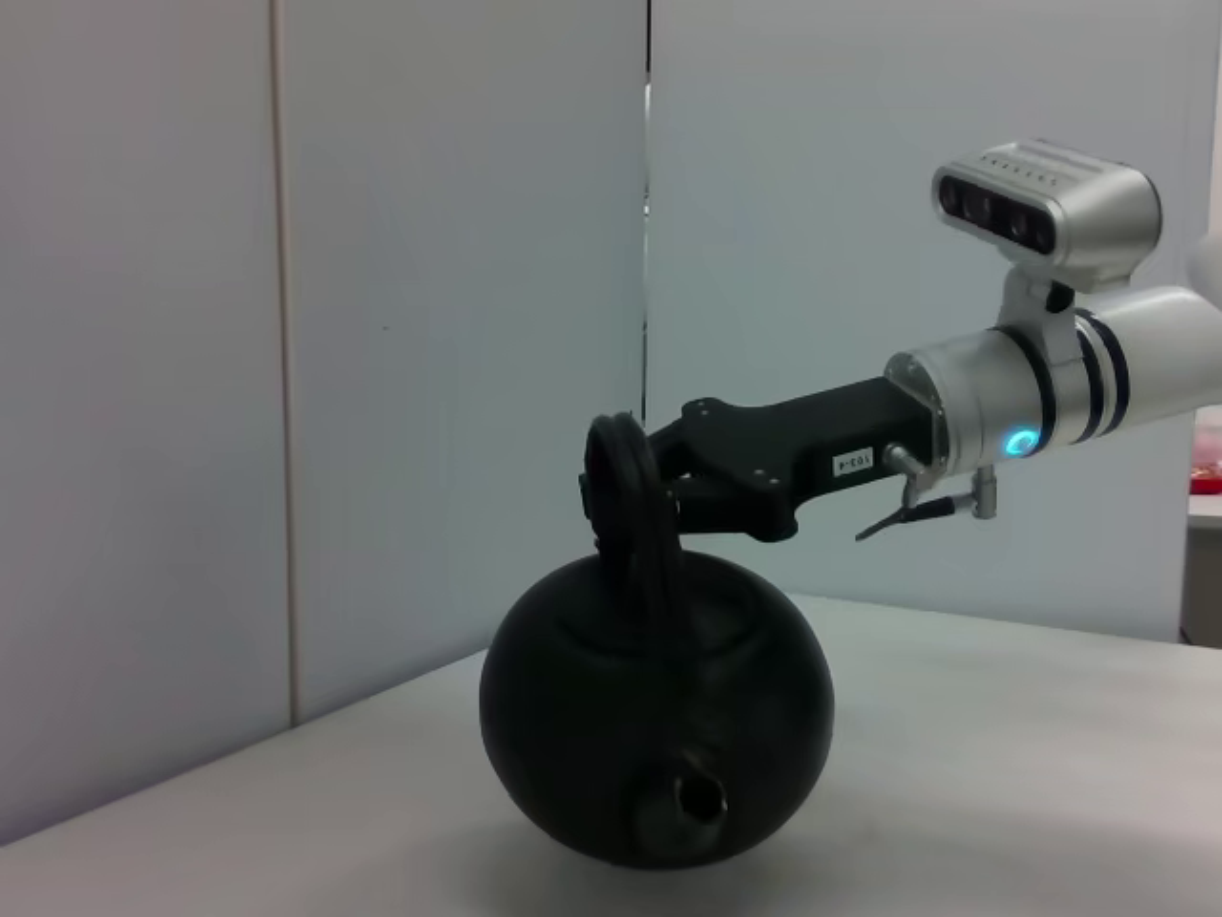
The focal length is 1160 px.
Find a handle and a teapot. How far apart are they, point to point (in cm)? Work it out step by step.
Handle: at (650, 572), depth ≈ 38.5 cm
Teapot: at (653, 705), depth ≈ 37.5 cm
Difference across the image ≈ 4.2 cm
Depth difference = 38.5 - 37.5 = 1.0 cm
Distance = √(difference across the image² + depth difference²) = √(4.2² + 1.0²) = 4.3 cm
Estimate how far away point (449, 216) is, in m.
0.700
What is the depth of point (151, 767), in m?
0.541
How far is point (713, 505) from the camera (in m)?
0.453
